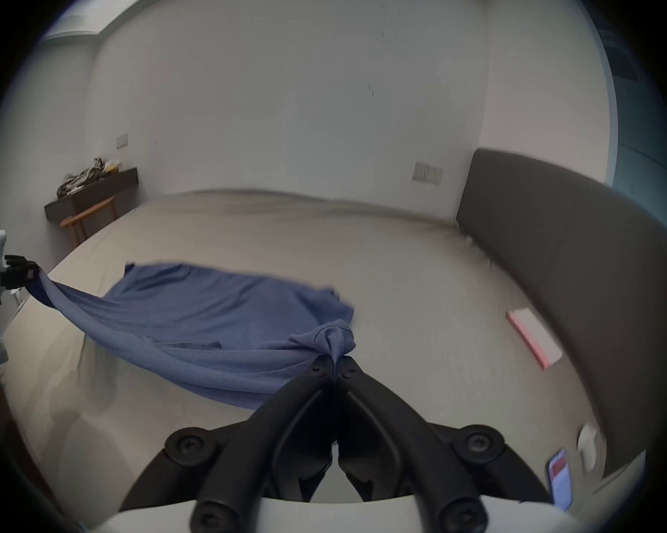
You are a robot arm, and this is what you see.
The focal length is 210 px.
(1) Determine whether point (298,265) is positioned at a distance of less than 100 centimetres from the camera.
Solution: Yep.
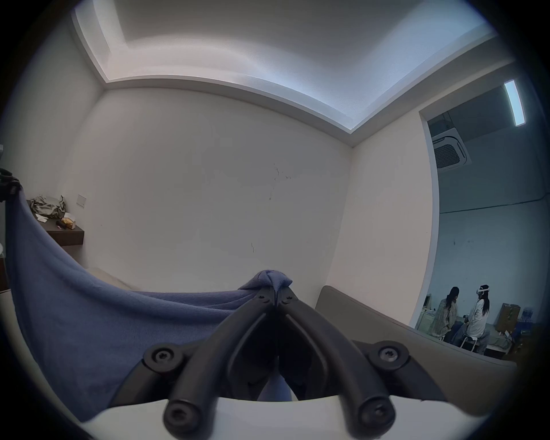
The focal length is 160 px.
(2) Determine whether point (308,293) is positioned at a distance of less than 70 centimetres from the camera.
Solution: Nope.
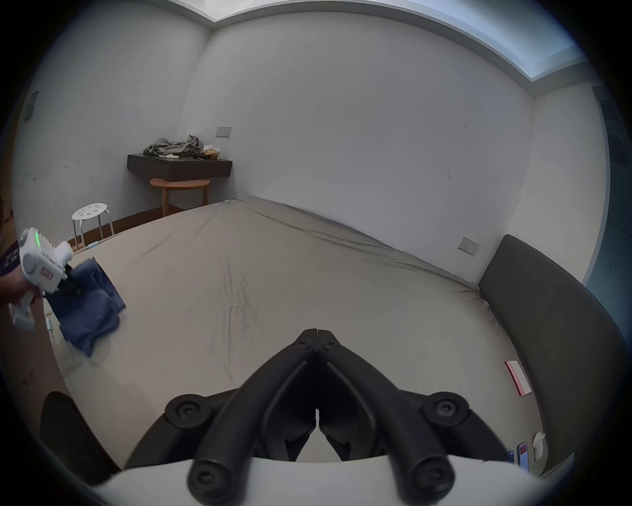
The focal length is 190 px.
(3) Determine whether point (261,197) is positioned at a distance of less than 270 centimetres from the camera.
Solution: Yep.
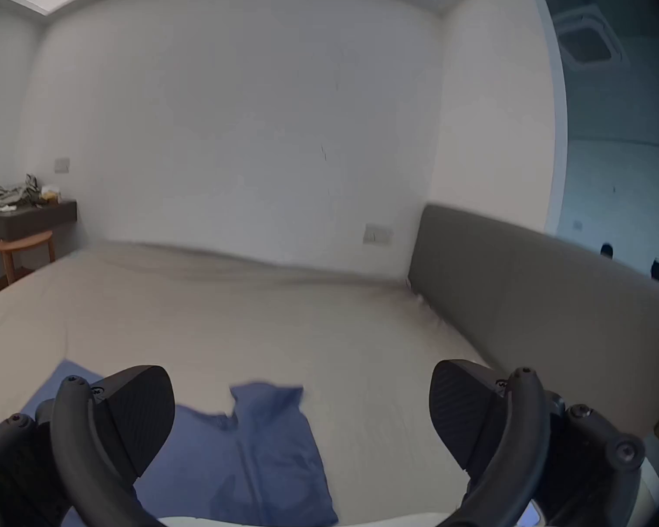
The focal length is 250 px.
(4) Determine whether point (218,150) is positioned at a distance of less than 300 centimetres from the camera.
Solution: Yep.
